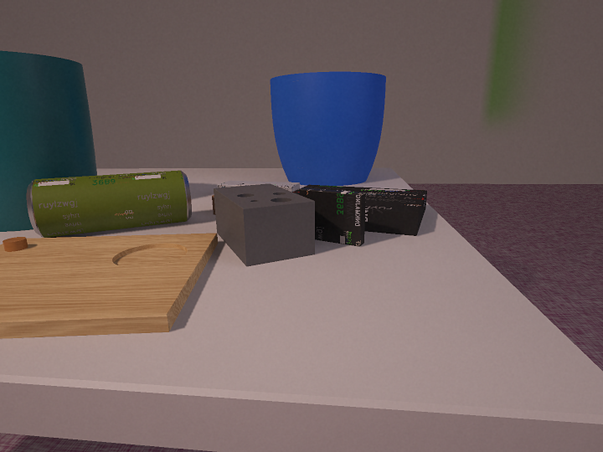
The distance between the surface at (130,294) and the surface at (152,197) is 6.5 inches.
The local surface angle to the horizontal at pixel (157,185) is 52 deg.
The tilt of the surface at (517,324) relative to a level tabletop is 0 deg.
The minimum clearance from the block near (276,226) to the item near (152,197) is 1.6 inches.
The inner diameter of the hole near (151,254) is 2.0 inches.
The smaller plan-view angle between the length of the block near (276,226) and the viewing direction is 25 deg.
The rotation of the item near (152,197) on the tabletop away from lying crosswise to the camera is 24 deg.
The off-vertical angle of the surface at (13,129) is 1 deg.
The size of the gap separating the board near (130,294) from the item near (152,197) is 0.5 inches.
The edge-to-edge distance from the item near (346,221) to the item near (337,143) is 9.9 inches.
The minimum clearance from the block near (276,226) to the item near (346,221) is 0.3 inches.
